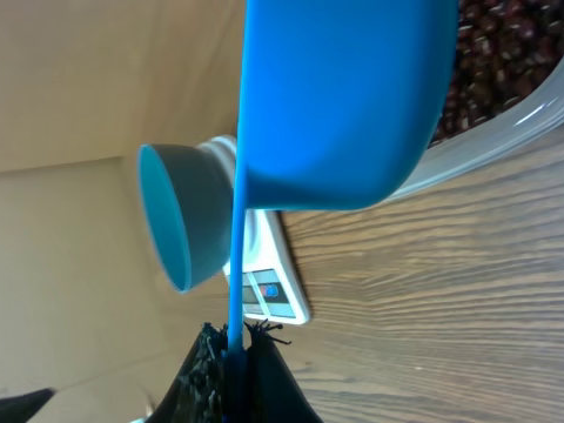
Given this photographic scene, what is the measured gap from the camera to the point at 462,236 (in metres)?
0.23

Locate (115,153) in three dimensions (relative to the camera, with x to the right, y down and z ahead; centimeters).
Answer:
(-50.2, -17.5, 110.6)

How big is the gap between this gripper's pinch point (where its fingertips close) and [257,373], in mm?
26

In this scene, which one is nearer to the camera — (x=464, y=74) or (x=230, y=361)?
(x=230, y=361)

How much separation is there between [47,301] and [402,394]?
1001mm

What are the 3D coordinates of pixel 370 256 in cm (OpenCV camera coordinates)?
(6.7, 3.5, 29.9)

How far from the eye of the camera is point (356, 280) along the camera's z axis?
0.32m

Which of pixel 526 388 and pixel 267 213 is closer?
pixel 526 388

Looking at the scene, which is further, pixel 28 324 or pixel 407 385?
pixel 28 324

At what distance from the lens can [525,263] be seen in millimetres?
203

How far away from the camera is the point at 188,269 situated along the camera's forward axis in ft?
1.18

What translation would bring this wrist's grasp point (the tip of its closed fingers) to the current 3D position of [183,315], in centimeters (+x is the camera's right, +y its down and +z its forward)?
(-21.9, 20.7, 77.3)

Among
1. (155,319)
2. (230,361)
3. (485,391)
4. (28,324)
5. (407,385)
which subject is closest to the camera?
(230,361)

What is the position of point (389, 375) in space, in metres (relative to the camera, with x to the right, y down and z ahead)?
(0.084, 0.130, 0.311)

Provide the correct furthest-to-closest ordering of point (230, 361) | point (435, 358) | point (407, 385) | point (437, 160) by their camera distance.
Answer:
point (407, 385) > point (435, 358) > point (437, 160) > point (230, 361)

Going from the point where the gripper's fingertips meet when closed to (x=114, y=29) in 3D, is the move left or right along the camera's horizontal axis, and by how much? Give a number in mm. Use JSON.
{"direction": "left", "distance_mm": 261}

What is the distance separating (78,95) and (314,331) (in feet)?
2.21

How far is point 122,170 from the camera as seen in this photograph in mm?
1177

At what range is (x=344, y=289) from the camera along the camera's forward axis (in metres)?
0.34

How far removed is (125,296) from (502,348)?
106.9 cm

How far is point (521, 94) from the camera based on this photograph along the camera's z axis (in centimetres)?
14.3

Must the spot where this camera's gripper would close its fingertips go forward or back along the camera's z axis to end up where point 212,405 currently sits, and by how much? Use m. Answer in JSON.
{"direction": "back", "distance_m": 0.036}

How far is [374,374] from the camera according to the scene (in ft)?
1.07

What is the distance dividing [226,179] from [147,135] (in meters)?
0.51

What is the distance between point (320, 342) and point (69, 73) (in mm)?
636

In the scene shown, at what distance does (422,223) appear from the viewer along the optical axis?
252 mm

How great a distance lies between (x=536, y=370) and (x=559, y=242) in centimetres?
7.2
